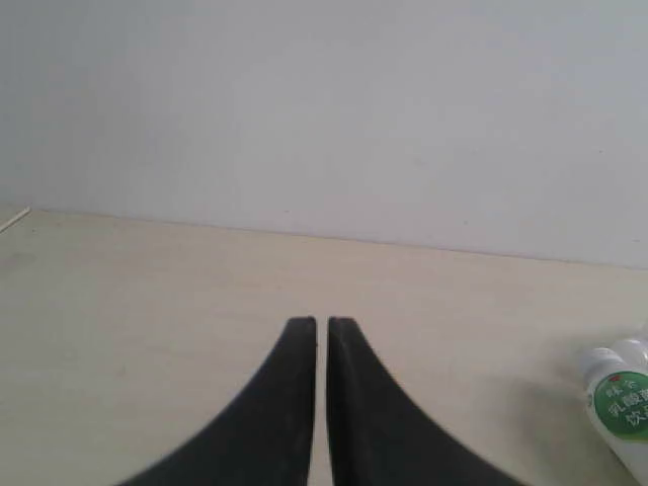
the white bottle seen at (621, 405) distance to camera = 36.3 cm.
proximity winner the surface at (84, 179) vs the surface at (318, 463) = The surface at (318, 463).
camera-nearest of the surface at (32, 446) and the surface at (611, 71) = The surface at (32, 446).
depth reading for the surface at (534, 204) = 67.1 cm.
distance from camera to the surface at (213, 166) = 66.2 cm.
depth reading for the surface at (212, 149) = 65.1 cm.
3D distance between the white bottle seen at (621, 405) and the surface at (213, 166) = 51.1 cm.
